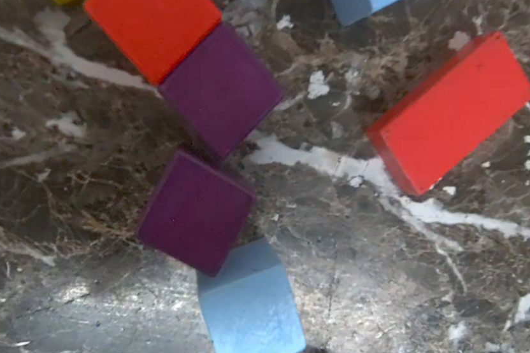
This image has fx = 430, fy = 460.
### To pick up the purple cube at (221, 88), how wide is it across (mm)? Digits only.
28

### How wide is the orange-red block at (476, 93), so I know how far to open the claw (mm)? Digits only.
31

### how far away is the orange-red block at (476, 93) from the camera in this shot
In mm, please. Digits only.
162

